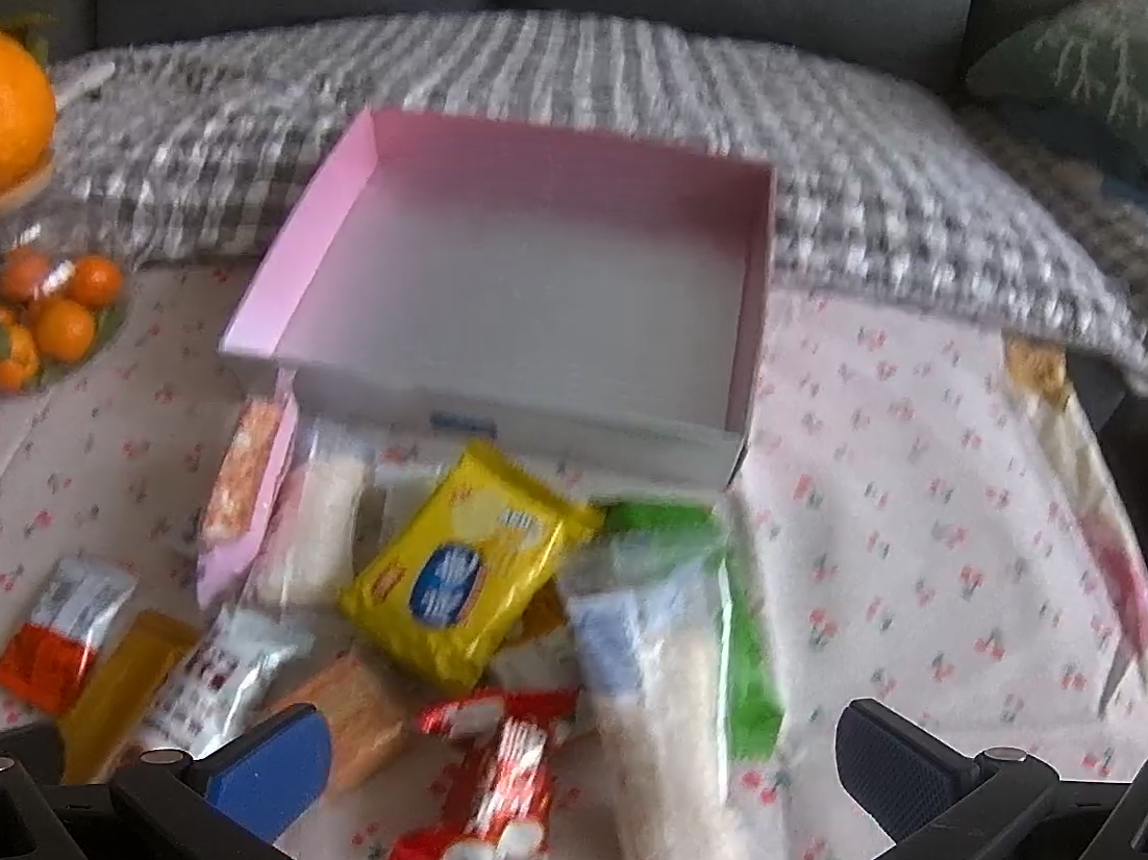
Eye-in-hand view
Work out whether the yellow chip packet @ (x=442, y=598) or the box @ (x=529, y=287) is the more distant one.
the box
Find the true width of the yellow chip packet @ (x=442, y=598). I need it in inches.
about 2.1 in
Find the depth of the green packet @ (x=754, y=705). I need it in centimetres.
about 25.2 cm
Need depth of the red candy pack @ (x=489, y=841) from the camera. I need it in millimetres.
about 225 mm
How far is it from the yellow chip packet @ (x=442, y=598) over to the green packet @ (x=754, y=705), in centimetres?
about 11.4 cm
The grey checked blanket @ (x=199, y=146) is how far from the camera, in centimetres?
about 46.3 cm
